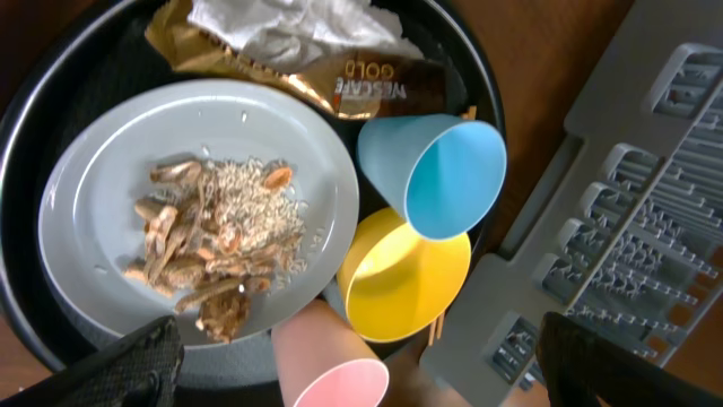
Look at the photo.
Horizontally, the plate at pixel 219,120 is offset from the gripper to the left.
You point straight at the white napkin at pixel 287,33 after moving 1.5 inches to the left and 2.7 inches up.
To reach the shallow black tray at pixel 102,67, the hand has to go left.
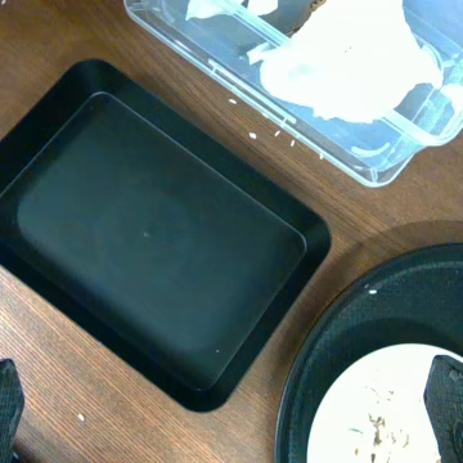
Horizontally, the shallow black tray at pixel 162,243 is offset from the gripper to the left.
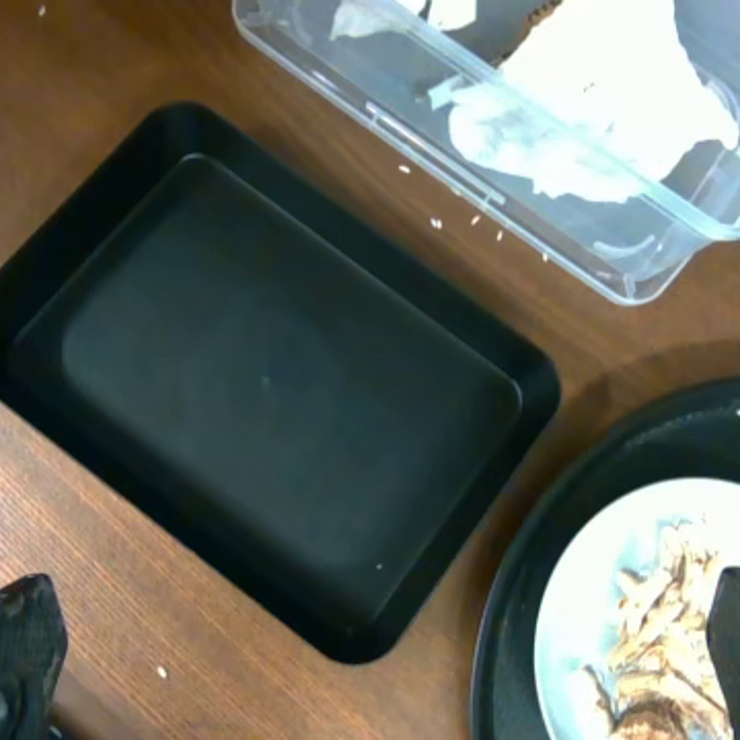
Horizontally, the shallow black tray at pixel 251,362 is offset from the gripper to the left.
